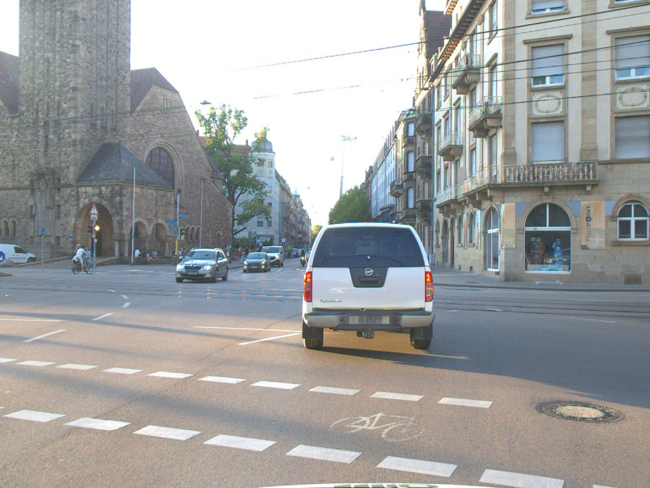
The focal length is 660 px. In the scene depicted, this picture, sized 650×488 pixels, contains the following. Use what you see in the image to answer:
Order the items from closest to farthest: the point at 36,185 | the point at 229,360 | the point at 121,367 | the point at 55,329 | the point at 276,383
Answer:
the point at 276,383, the point at 121,367, the point at 229,360, the point at 55,329, the point at 36,185

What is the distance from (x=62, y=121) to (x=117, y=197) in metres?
9.25

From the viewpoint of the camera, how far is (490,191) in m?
33.1

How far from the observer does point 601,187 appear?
102 ft

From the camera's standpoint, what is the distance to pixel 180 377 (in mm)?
7829

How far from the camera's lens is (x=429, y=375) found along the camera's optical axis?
25.8 feet

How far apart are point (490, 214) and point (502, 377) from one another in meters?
30.4

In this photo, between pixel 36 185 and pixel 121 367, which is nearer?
pixel 121 367

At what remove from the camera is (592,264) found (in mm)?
31244

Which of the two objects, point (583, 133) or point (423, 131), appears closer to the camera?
point (583, 133)

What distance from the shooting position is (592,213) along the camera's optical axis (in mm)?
31242

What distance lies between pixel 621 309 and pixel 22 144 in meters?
58.9

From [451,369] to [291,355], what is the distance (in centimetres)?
231

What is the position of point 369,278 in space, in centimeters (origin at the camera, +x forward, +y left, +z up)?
(835, -57, -42)

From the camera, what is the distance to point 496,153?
34.8 metres

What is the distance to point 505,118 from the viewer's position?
33.0 m

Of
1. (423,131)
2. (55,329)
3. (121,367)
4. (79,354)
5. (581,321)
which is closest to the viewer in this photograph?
(121,367)

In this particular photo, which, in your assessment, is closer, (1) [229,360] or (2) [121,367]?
(2) [121,367]

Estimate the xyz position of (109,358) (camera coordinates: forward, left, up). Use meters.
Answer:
(9.37, 3.03, -1.53)

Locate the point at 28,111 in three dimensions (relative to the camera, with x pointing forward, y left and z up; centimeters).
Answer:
(6189, 2743, 1170)

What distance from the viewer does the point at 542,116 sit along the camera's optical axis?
32.3 m

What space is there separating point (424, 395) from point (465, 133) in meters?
38.2

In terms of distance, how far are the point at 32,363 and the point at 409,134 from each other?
6180 centimetres
